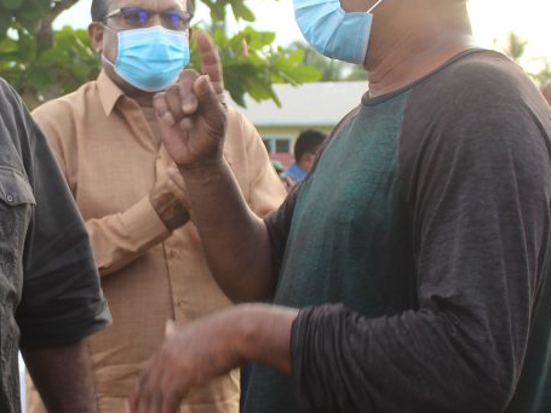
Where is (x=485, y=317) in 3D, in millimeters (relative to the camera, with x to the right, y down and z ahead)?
(327, 175, 1929)

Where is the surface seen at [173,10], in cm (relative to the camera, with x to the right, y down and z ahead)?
(-34, -65, 390)

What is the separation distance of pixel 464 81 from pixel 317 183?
0.39 meters

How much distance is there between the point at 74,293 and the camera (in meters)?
2.88

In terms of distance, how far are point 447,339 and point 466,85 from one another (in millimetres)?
438

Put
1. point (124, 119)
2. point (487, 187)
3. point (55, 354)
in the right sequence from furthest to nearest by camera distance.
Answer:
point (124, 119)
point (55, 354)
point (487, 187)

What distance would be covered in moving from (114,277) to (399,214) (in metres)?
1.73

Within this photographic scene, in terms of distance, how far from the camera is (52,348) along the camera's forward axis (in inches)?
114

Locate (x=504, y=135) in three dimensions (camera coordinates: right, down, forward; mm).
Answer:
(370, -118, 1988)

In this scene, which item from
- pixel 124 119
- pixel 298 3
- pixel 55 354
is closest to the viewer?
pixel 298 3

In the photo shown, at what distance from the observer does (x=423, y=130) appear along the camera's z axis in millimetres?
2064

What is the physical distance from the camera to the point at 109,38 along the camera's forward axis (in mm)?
3894

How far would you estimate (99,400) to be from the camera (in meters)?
3.59

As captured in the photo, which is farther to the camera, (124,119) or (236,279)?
(124,119)

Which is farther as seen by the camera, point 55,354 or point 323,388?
point 55,354

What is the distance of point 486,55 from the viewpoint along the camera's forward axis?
7.04ft

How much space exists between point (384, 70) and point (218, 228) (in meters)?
0.55

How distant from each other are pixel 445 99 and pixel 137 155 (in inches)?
74.9

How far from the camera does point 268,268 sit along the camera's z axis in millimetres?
2683

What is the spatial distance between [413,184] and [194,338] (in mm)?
458

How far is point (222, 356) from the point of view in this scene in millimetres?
1990

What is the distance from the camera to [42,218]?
2854 mm

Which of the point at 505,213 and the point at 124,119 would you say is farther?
the point at 124,119
